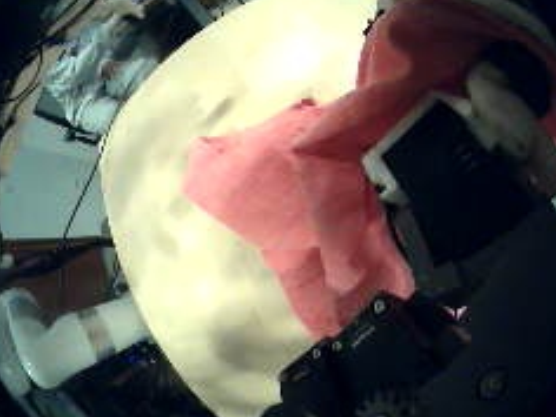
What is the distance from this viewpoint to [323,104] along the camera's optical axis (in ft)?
0.554

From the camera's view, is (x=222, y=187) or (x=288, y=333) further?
(x=288, y=333)

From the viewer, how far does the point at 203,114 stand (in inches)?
8.33

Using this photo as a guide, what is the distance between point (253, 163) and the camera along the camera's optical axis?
0.390 feet

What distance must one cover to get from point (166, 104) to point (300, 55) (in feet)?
0.736

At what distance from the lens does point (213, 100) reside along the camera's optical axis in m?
0.209

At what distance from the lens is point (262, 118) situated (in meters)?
0.187

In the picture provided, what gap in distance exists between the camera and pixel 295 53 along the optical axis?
0.180m

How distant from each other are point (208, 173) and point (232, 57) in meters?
0.214

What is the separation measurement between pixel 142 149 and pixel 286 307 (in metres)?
0.325

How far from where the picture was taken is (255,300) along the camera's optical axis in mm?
184

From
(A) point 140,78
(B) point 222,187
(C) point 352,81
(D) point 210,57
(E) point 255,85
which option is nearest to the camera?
(B) point 222,187

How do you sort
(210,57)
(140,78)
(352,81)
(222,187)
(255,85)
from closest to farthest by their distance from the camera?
(222,187)
(352,81)
(255,85)
(210,57)
(140,78)

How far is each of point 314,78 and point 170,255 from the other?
0.291 meters

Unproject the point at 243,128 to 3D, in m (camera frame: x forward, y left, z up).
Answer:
(0.193, 0.040, 0.093)

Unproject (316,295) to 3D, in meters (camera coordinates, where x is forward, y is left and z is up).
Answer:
(0.150, -0.035, -0.080)

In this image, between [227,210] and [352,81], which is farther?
[352,81]

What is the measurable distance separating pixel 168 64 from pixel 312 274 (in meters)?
0.437

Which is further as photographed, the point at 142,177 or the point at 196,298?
the point at 142,177

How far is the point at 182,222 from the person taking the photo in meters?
0.213

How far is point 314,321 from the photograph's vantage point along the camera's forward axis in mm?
151

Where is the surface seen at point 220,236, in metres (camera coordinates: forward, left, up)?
(0.197, 0.066, -0.033)

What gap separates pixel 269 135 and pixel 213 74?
0.198 meters
